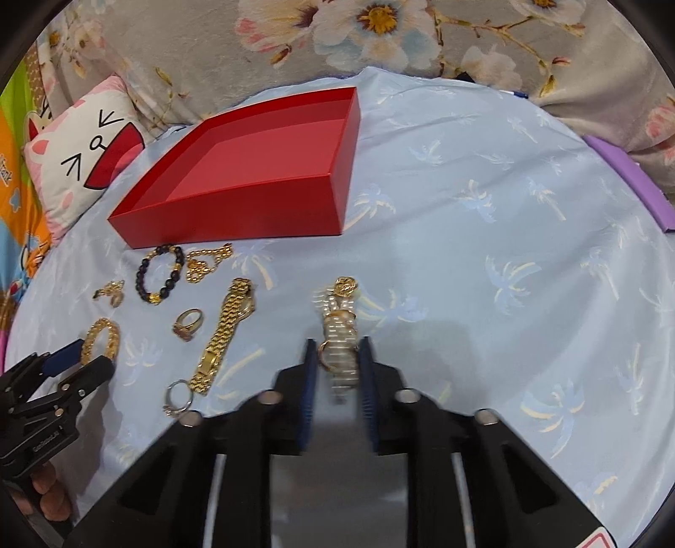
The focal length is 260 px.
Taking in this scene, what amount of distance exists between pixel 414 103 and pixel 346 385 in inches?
14.09

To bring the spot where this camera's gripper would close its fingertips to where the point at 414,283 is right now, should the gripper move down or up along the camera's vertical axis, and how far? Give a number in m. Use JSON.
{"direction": "up", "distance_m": 0.037}

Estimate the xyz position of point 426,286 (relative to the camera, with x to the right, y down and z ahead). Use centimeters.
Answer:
(5.1, 0.2, 14.6)

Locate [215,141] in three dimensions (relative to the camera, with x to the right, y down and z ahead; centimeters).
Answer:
(-20.1, -23.1, 34.6)

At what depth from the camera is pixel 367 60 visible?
1.144 ft

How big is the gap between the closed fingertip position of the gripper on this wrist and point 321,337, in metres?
0.01

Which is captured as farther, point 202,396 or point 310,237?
point 310,237

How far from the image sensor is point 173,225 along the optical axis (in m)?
0.18

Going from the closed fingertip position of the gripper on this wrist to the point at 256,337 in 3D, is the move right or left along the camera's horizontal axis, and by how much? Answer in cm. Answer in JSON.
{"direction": "left", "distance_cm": 4.8}

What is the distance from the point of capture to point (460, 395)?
0.11m

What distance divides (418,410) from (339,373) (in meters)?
0.05

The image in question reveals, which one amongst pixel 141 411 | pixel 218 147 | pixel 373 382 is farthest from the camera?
pixel 218 147

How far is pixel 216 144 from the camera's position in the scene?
0.34m

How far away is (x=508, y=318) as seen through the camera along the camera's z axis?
0.409 feet

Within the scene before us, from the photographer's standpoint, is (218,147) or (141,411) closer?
(141,411)

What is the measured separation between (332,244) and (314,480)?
0.14 m

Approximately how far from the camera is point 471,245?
0.16 m

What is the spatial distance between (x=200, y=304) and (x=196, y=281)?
0.90 inches

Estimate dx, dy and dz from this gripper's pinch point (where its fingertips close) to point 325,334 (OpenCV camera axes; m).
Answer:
(-0.008, -0.011, 0.000)

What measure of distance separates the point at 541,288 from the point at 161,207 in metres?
0.28

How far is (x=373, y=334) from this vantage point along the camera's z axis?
0.438ft

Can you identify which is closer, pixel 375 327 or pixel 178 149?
pixel 375 327

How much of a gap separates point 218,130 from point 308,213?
0.31m

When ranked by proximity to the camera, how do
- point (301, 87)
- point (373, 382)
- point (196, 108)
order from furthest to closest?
1. point (196, 108)
2. point (301, 87)
3. point (373, 382)

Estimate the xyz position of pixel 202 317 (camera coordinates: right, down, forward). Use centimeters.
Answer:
(-9.0, 2.2, 15.5)

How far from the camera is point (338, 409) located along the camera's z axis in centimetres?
11.3

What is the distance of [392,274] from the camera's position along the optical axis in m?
0.15
